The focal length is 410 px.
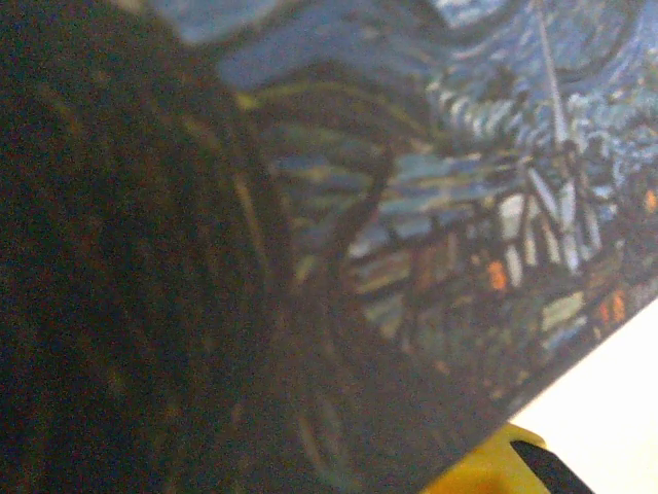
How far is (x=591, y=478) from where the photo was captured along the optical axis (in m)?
0.19

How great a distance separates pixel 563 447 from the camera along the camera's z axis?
17.8cm

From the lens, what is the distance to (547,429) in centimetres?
17.2

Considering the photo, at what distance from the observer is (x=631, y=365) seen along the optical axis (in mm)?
220

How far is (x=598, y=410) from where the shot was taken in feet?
0.65

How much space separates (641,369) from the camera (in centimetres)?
22.7

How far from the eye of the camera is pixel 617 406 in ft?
0.69

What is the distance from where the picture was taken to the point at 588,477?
0.620 feet

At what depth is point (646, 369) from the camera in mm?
230
